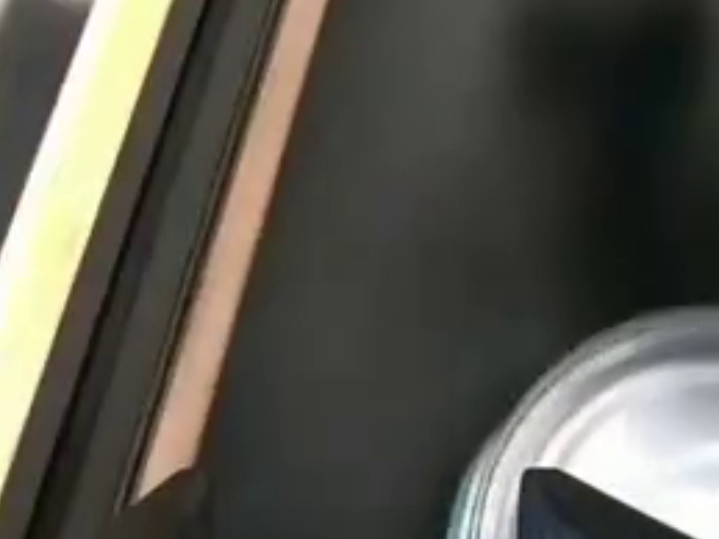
Q1. Give me the difference in range between point (48, 187) and point (664, 404), the first being farther. Round it.
A1. Approx. 3 cm

Q2. How far into the scene is point (612, 362), counting from the camera? Round it.
A2. Approx. 14 cm

Q3. what depth is point (48, 298) at
Round it.
A3. Approx. 16 cm

Q4. Depth estimate for point (528, 332), please. Round it.
A4. Approx. 18 cm

Q5. What's the depth of point (628, 315) in this frame? Round it.
A5. Approx. 18 cm

Q6. How distant is point (48, 298) from point (664, 404)? Round it.
A6. Approx. 11 cm

Q7. Can you measure point (48, 187) to point (528, 332)? Round it.
A7. Approx. 10 cm

